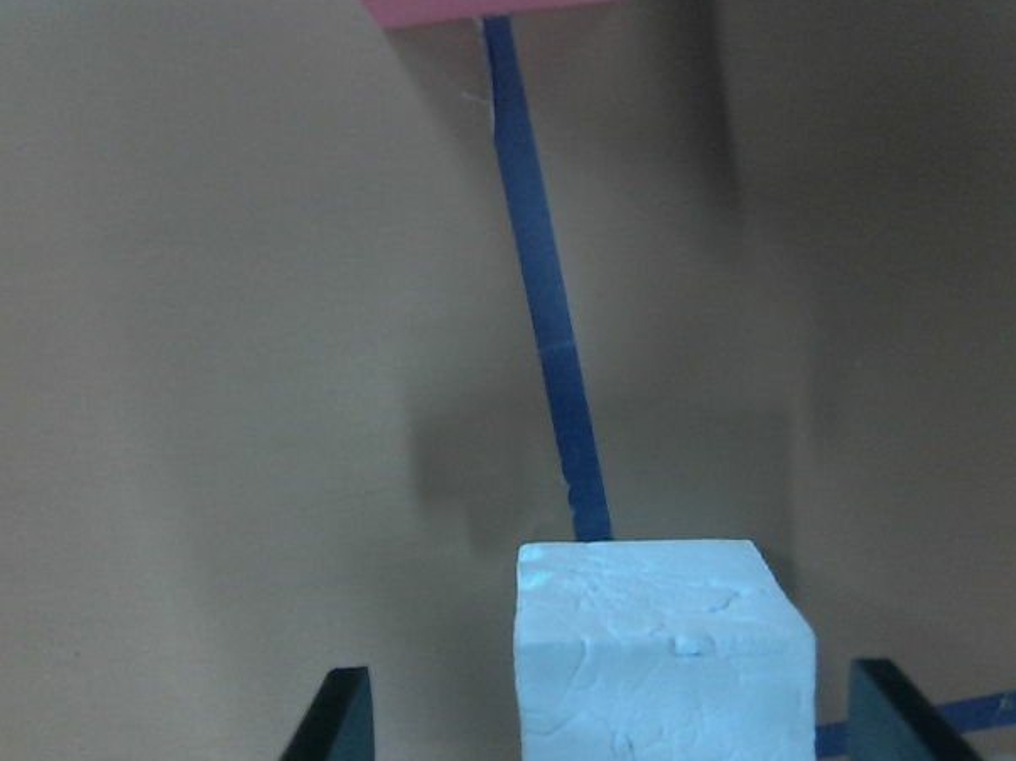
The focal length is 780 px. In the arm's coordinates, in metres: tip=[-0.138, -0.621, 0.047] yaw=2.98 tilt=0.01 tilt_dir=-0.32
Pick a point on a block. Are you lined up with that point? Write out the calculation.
Block: at (659, 665)
Spot straight below the gripper: (605, 680)
Error right in the picture ≈ 0.010 m
Error up in the picture ≈ 0.008 m
Picture right, in the arm's axes = (cos(yaw), sin(yaw)) = (cos(2.98), sin(2.98)) = (-0.987, 0.161)
Picture up, in the arm's axes = (-sin(yaw), cos(yaw)) = (-0.161, -0.987)
Move = error right × picture right + error up × picture up = 0.010 × (-0.987, 0.161) + 0.008 × (-0.161, -0.987) = (-0.011, -0.006) m
New position = tip + move = (-0.138, -0.621) + (-0.011, -0.006) = (-0.149, -0.627) m
Length of the move = √((-0.011)² + (-0.006)²) = 0.013 m
Lined up (within 0.02 m)? 0.013 < 0.02, so yes
